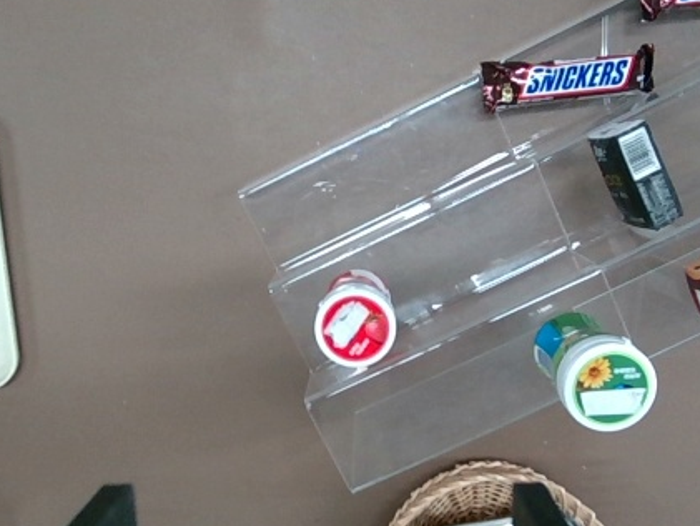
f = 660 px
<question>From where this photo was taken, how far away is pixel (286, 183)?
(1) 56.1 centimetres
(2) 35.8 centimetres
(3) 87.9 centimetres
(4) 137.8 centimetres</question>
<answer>1</answer>
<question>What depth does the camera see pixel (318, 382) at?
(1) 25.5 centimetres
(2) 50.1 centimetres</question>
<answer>2</answer>
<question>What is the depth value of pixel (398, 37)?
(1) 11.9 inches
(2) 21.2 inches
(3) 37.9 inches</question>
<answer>2</answer>
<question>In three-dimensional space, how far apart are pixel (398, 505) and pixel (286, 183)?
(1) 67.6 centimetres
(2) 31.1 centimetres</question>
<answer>2</answer>
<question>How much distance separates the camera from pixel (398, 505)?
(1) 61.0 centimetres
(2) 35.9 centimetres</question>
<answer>1</answer>
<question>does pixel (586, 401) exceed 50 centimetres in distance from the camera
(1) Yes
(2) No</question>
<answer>2</answer>
